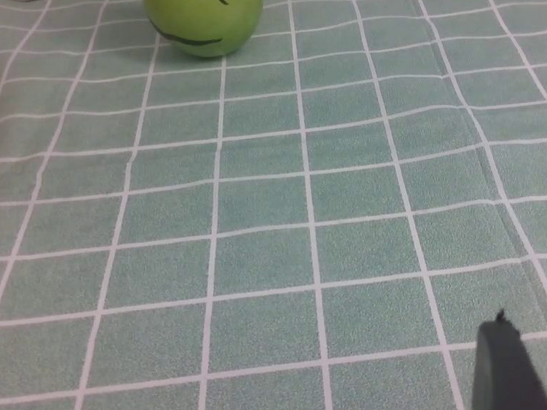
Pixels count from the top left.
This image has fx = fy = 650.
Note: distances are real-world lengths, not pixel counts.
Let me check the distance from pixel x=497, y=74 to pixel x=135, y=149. 22.6 centimetres
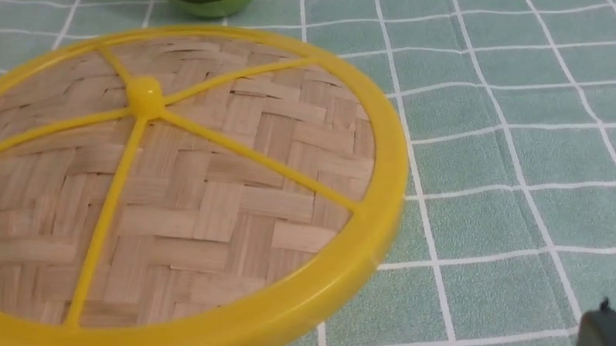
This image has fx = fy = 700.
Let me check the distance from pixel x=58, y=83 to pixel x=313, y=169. 14.4 centimetres
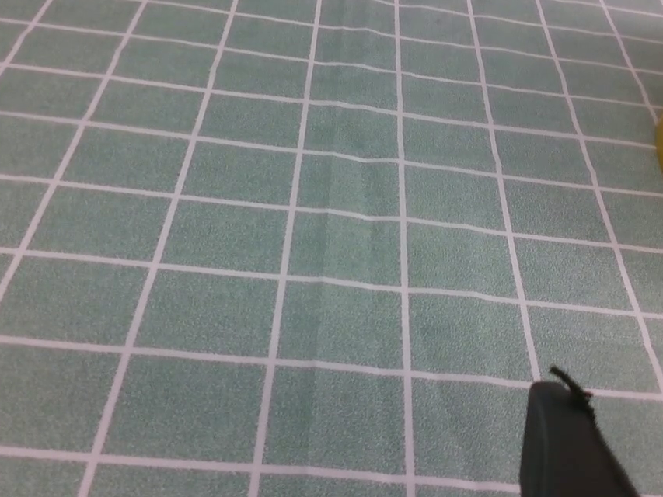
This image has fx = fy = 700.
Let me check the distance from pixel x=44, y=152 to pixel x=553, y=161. 22.6 centimetres
